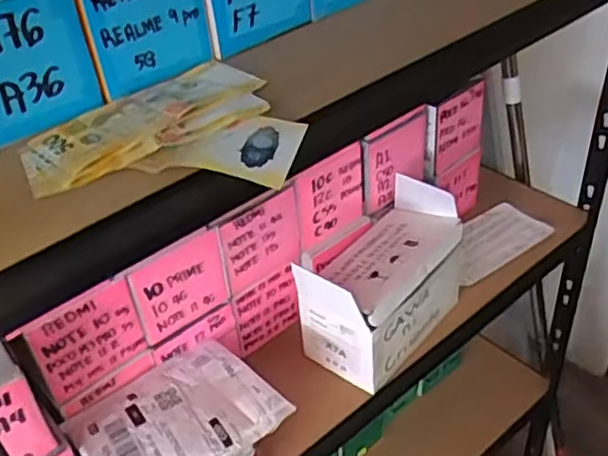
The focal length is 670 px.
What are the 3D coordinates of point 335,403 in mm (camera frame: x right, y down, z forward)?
(33, 184, 702)

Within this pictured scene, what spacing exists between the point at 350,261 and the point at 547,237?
305mm

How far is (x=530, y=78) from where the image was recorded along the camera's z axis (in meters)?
1.125

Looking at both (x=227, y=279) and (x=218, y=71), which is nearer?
(x=218, y=71)

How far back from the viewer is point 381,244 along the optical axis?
70.9 cm

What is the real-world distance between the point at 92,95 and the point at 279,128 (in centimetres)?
14.2

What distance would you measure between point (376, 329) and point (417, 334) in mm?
99

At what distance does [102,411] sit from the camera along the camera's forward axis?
600mm

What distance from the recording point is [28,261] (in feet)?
1.160

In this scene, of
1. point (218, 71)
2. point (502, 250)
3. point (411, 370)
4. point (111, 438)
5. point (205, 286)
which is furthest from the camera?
point (502, 250)

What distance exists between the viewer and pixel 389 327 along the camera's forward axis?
65.3cm

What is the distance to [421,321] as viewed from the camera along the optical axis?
70.3 centimetres

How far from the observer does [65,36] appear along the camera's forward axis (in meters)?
0.434

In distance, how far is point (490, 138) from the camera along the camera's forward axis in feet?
2.981

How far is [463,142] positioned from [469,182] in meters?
0.070

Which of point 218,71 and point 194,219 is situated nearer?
point 194,219

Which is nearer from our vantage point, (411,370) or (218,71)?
(218,71)

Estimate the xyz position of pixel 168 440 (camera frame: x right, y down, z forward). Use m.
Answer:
(-0.116, 0.182, 0.572)

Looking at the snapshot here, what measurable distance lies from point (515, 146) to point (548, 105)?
12.00 inches

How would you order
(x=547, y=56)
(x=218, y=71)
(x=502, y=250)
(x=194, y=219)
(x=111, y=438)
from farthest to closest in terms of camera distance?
(x=547, y=56)
(x=502, y=250)
(x=111, y=438)
(x=218, y=71)
(x=194, y=219)

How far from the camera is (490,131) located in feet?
2.966

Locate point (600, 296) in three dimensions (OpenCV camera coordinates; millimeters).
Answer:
(698, 161, 1582)

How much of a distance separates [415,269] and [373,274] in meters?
0.043
